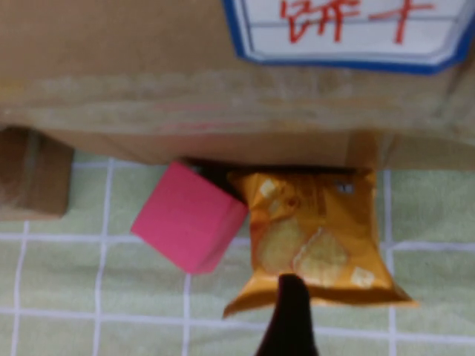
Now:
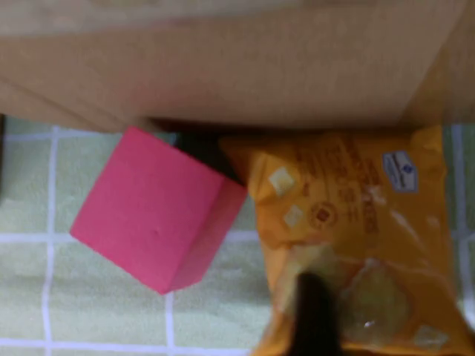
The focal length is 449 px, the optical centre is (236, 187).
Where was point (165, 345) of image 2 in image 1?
[182, 317]
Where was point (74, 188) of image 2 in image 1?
[122, 203]
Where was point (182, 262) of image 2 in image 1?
[201, 253]
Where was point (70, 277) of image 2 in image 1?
[116, 267]
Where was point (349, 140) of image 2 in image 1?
[313, 178]
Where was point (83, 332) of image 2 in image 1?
[124, 307]
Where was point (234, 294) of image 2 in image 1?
[234, 282]
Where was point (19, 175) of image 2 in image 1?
[83, 193]
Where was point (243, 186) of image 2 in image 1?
[243, 206]
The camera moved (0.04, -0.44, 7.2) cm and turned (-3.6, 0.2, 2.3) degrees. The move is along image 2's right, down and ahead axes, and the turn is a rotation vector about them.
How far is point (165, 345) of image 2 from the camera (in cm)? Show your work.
In image 1: (182, 317)
Lens distortion: small
With the camera's turn undone = (182, 317) rotated by (3.6, -0.2, -2.3) degrees = (186, 289)
Parallax in y = 289 − 345 = -56 px
Pixels from centre = 289 − 187 = 102 px
Depth = (focal length × move down − pixels from centre × move ahead) ÷ parallax = (449 × (-0.44) − 102 × 7.2) ÷ (-56) = (-197.56 − 734.4) ÷ (-56) = -931.96 ÷ (-56) = 16.6 cm
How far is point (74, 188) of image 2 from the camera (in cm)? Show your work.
In image 1: (122, 203)
Lens distortion: small
With the camera's turn undone = (122, 203) rotated by (3.6, -0.2, -2.3) degrees = (121, 179)
Parallax in x = 121 − 74 = 47 px
Pixels from centre = 121 − 236 = -115 px
Depth = (focal length × move right − pixels from centre × move ahead) ÷ parallax = (449 × 0.04 − (-115) × 7.2) ÷ 47 = (17.96 − (-828)) ÷ 47 = 845.96 ÷ 47 = 18.0 cm
